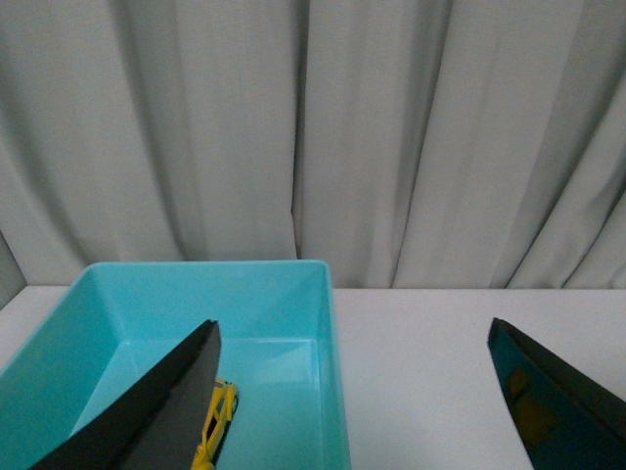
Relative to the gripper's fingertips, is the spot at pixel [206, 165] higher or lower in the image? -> Higher
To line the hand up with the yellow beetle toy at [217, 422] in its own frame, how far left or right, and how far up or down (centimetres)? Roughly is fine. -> Left: 9 centimetres; down: 22 centimetres
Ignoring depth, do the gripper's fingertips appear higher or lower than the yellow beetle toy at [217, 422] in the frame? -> Higher
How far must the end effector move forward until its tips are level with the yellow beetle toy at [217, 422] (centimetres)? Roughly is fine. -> Approximately 13 centimetres
